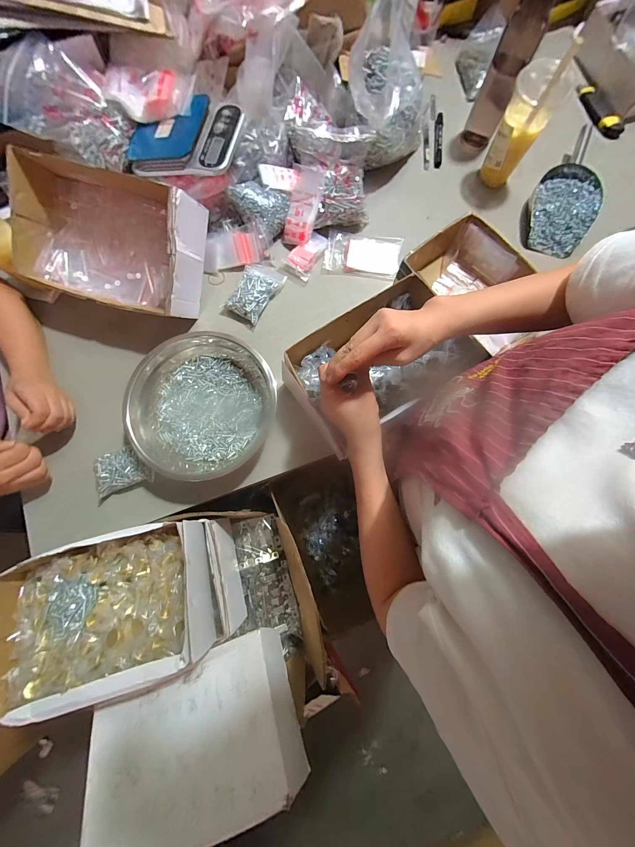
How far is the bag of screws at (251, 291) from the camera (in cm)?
58.1
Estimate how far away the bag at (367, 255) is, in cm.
60.3
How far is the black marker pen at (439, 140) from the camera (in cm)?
66.2
